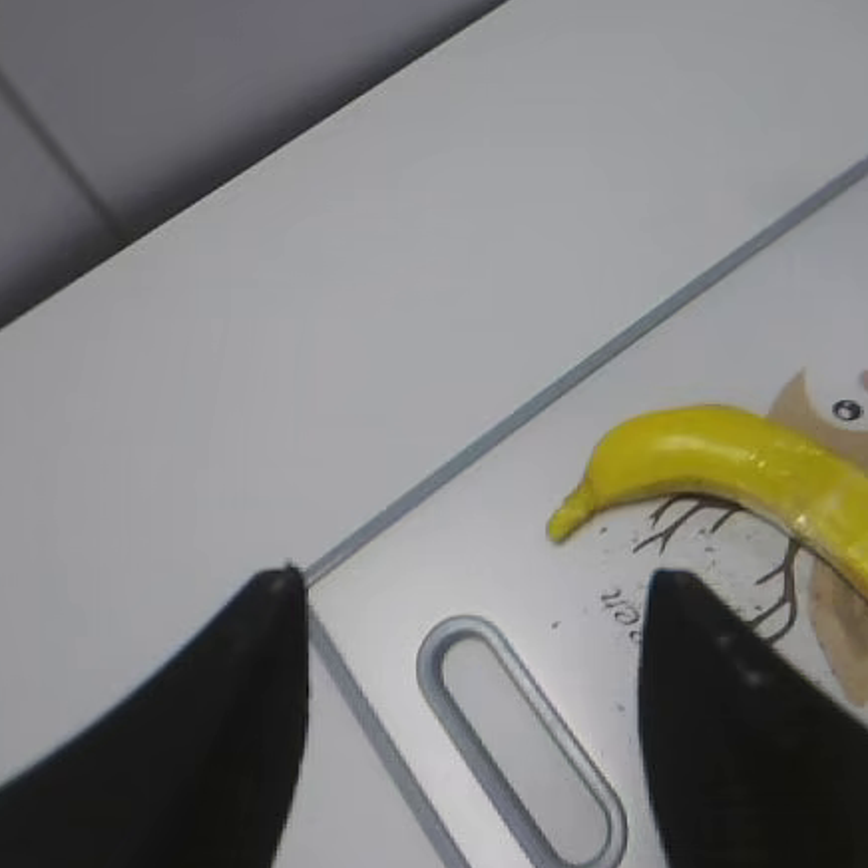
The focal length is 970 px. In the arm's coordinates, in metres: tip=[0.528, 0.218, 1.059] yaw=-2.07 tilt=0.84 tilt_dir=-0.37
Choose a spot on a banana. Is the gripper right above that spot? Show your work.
Banana: at (721, 452)
Where the gripper would land: (571, 810)
Offset right in the image ≈ 0.067 m
Offset up in the image ≈ 0.129 m
Image right, in the arm's axes = (cos(yaw), sin(yaw)) = (cos(-2.07), sin(-2.07)) = (-0.479, -0.878)
Image up, in the arm's axes = (-sin(yaw), cos(yaw)) = (0.878, -0.479)
Move = offset right × image right + offset up × image up = 0.067 × (-0.479, -0.878) + 0.129 × (0.878, -0.479) = (0.081, -0.121) m
Goal = tip + move = (0.528, 0.218) + (0.081, -0.121) = (0.609, 0.097) m
Length of the move = √(0.081² + (-0.121)²) = 0.146 m
Lined up (within 0.02 m)? 0.146 ≥ 0.02, so no
